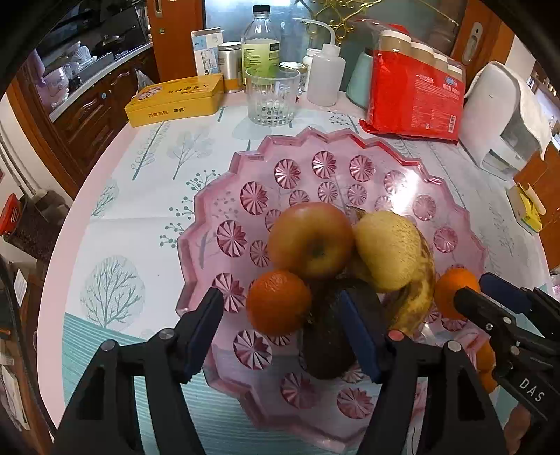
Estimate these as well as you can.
Query: Measure the straight-line distance from the spot at pixel [203, 90] to the spot at pixel [102, 271]. (in m) No need to be exact. Tell me briefly.
Result: About 0.32 meters, straight-line.
Query: Estimate depth: the spot at pixel [119, 232]. (in m) No need to be exact. Tell me briefly.
Result: 0.21 meters.
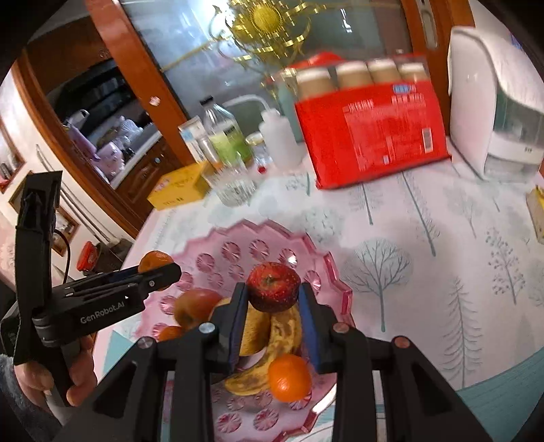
Query: Measure the straight-line distance from the spot at pixel [224, 218] to the spot at pixel [432, 261]. (in m) No need to be exact. Tell me briefly.
Result: About 0.37 meters, straight-line.
Query: Estimate depth: the spot at pixel [235, 111]. (in m) No need to be exact. Tell me briefly.
Result: 0.44 meters.
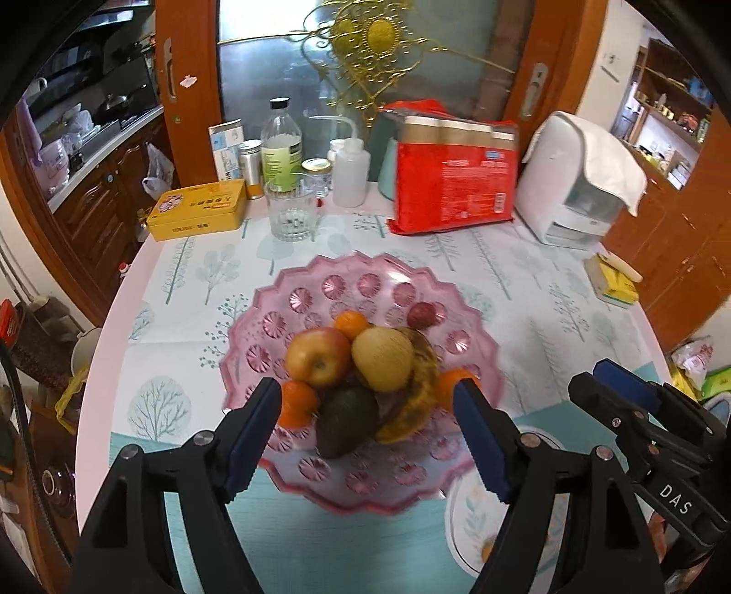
Query: Measure the straight-line distance from the spot at pixel [564, 165] to the spot at pixel [571, 209]. (in m) No need to be exact. Tell me briefly.
Result: About 0.09 meters, straight-line.
Query: Estimate depth: the spot at pixel [438, 360]. (in m) No need to be exact. Tell me briefly.
Result: 0.29 meters.
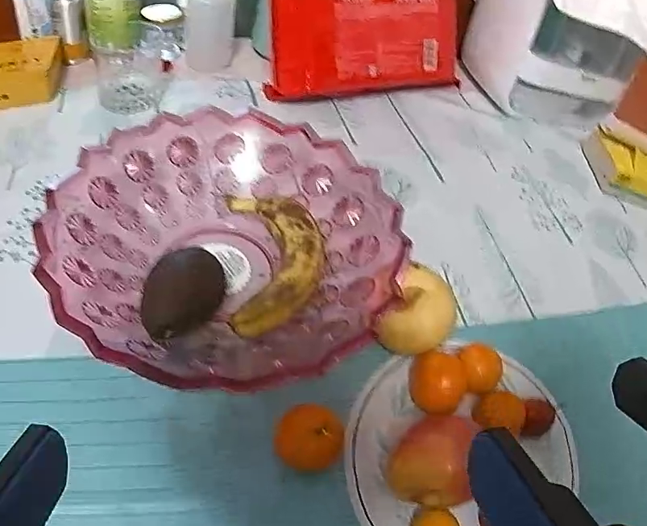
Query: Measure the straight-line distance from the spot at pixel [620, 421] to the spot at pixel [199, 127]. (in m) No need to be exact. Tell me briefly.
Result: About 0.48 meters, straight-line.
Query: Estimate depth: the spot at pixel [620, 421]. (in m) No need to be exact. Tell me briefly.
Result: 0.39 meters.
